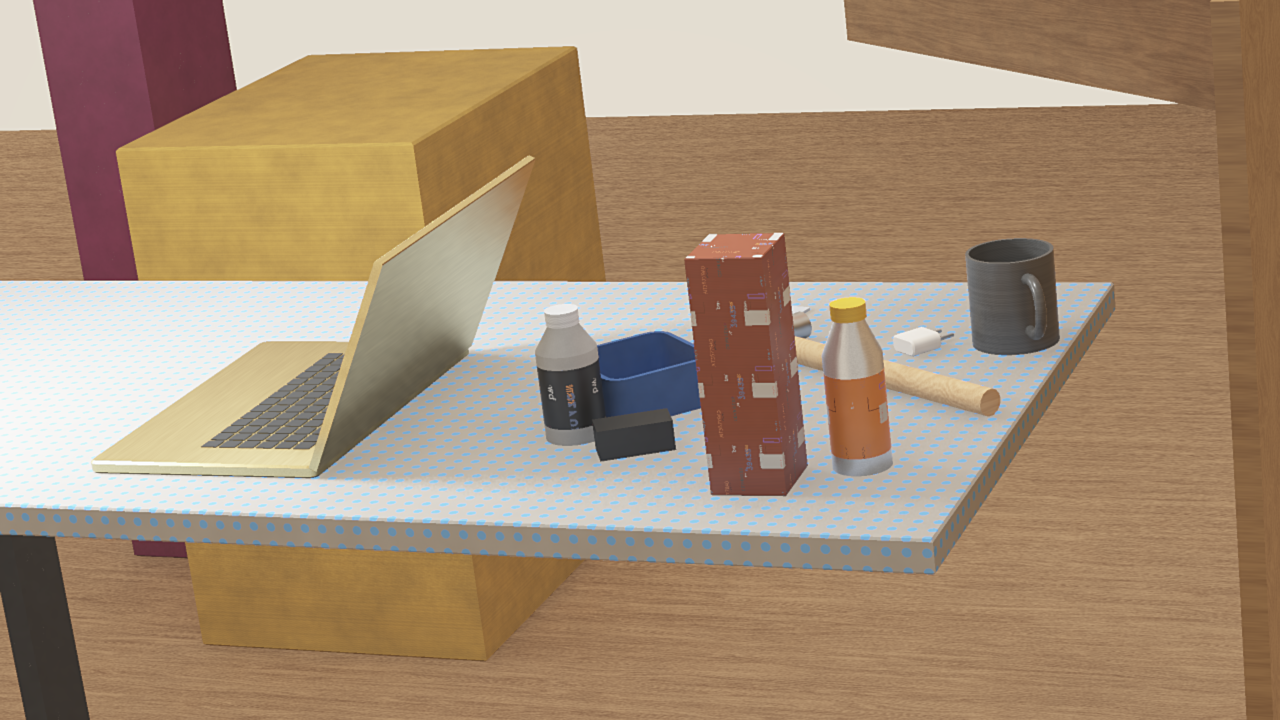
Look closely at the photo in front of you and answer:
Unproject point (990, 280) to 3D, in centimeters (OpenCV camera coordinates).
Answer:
(32.1, -7.3, 252.9)

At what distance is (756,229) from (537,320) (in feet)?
10.990

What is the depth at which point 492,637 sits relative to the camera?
13.361ft

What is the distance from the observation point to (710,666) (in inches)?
155.69

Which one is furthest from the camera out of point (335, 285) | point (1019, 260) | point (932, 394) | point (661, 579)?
point (661, 579)

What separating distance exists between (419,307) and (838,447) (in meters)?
0.438

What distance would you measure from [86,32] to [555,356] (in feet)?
6.982

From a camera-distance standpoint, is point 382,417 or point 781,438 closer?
point 781,438

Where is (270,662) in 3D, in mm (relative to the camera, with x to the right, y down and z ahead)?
(-555, 454, 4149)

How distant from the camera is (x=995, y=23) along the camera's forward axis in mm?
7344

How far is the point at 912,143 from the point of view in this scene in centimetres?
672.1

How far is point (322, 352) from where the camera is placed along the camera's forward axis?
2759 millimetres

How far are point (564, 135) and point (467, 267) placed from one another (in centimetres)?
171.8

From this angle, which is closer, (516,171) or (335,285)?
(516,171)

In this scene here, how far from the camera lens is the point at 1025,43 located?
725.6 centimetres

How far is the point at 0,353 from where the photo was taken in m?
2.929

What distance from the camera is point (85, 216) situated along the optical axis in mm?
4446
